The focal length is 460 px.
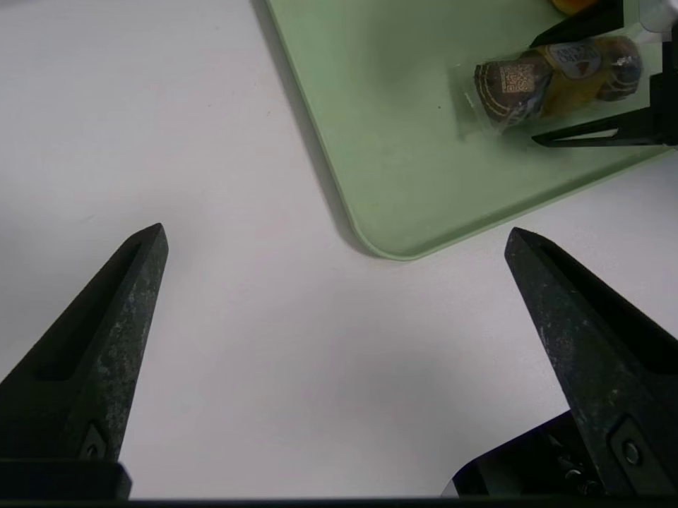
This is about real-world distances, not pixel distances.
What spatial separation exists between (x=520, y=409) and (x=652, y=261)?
148 mm

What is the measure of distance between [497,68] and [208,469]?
30.1 cm

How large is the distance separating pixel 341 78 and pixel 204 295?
0.530 ft

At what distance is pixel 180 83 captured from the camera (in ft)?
0.883

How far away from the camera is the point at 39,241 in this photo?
24.6 centimetres

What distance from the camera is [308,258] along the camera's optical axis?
0.285 meters

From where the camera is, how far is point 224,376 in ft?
0.883

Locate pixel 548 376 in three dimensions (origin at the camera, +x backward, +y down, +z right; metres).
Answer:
(-0.324, 0.084, 0.143)

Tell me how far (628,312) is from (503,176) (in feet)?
0.783

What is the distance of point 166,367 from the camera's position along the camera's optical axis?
0.856 feet

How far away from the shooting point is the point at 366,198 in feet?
0.964

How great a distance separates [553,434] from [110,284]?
331 mm

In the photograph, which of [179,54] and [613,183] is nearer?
[179,54]

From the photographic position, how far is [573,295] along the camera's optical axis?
0.100m

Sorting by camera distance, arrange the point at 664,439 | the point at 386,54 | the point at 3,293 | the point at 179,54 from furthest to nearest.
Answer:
the point at 386,54 > the point at 179,54 > the point at 3,293 > the point at 664,439

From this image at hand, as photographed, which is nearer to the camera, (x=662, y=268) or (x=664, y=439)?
(x=664, y=439)

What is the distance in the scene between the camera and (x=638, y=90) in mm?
348

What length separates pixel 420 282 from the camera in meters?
0.303

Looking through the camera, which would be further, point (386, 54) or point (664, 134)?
point (386, 54)

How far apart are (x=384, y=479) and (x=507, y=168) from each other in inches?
8.69

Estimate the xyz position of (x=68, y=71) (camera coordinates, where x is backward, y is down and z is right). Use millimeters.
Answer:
(-253, -107, -158)

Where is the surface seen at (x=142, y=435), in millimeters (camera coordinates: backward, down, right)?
(-256, 107, -115)

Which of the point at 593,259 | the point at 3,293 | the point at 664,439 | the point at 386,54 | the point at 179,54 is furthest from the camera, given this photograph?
the point at 593,259
